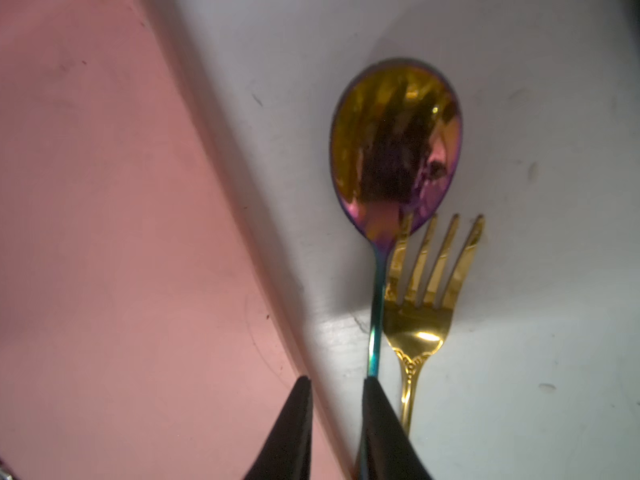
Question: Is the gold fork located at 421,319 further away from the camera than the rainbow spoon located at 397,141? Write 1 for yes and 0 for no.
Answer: 1

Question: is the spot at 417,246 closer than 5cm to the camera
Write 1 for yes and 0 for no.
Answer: 0

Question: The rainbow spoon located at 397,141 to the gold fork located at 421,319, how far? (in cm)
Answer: approx. 6.5cm

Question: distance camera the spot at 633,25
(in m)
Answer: approx. 0.069m

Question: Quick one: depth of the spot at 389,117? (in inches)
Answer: approx. 2.9in

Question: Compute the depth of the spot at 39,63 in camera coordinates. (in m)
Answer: approx. 0.112m

